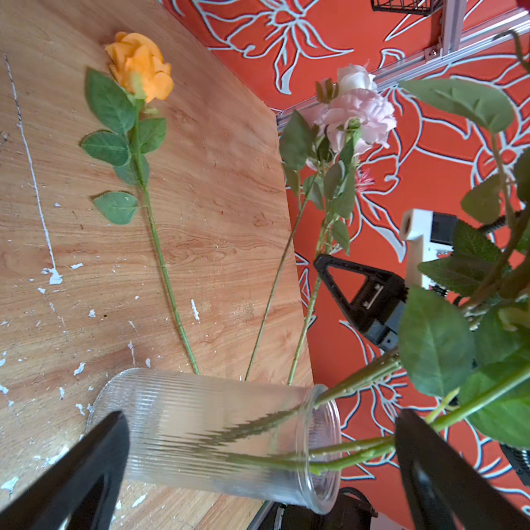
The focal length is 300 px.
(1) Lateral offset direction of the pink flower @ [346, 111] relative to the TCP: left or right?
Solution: right
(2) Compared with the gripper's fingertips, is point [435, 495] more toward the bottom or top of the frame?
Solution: bottom
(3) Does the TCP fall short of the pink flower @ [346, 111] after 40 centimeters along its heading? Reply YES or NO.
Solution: NO
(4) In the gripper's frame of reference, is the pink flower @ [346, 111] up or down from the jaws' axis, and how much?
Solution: up 7.6 centimeters
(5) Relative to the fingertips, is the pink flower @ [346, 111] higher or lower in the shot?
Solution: higher
